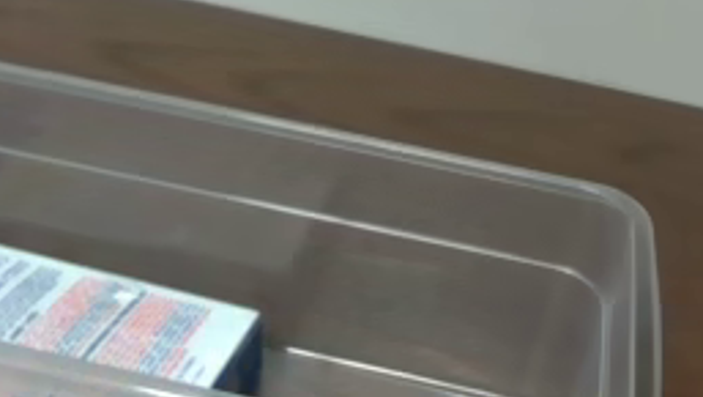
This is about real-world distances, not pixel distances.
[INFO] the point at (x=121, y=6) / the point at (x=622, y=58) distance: 34.8 cm.
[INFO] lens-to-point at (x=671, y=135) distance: 54.2 cm.
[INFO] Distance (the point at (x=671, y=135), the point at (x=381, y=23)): 21.3 cm.
